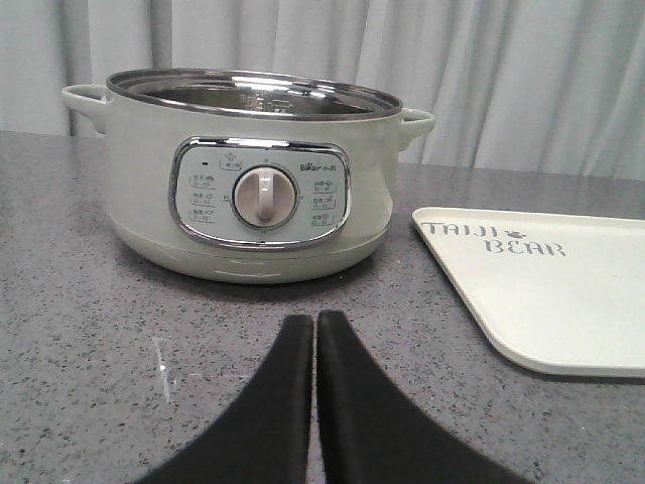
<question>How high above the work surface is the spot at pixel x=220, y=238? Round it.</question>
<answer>5 centimeters</answer>
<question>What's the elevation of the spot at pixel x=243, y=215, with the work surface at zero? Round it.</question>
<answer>7 centimeters</answer>
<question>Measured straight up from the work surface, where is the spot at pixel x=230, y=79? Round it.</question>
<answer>13 centimeters</answer>
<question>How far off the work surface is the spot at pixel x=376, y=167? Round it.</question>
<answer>10 centimeters</answer>
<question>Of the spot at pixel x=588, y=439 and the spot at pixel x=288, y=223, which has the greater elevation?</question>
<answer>The spot at pixel x=288, y=223</answer>
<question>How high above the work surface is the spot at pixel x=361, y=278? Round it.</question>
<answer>0 centimeters</answer>
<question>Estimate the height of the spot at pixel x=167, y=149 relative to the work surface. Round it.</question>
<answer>11 centimeters</answer>
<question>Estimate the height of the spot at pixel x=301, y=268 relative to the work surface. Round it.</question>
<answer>3 centimeters</answer>
